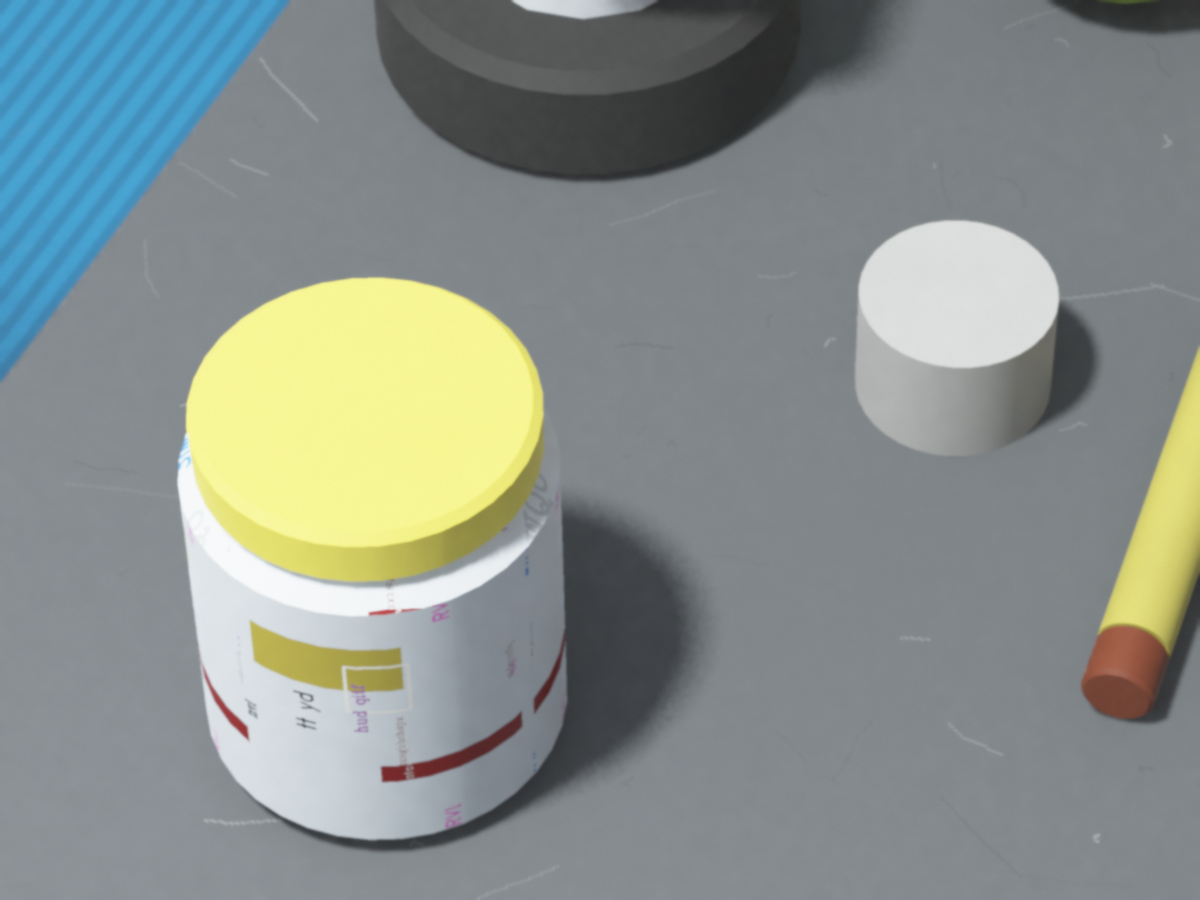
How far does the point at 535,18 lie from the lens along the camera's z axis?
111.9cm

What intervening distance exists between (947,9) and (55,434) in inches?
9.98

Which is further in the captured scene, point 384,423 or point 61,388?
point 61,388

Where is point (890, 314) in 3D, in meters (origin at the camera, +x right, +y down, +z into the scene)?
(0.066, -0.031, 1.061)

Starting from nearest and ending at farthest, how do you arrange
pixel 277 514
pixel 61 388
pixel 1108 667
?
pixel 277 514
pixel 1108 667
pixel 61 388

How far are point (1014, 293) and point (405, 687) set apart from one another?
0.191 metres

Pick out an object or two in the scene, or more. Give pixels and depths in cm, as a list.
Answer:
- cylinder [955,338]: 105.6 cm

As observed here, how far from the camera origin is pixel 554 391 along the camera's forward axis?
108.8 centimetres

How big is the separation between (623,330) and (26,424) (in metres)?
0.141

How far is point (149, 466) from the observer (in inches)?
42.31

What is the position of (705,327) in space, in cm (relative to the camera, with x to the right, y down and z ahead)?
(2.5, -2.9, 110.1)

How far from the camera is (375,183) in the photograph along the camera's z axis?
1133 millimetres

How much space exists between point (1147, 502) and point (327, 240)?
211mm

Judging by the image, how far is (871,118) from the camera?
1.145 m

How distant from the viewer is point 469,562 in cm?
94.4

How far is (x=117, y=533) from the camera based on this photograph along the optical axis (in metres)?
1.062

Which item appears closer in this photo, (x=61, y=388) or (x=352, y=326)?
(x=352, y=326)

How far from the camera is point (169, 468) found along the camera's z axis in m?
1.074
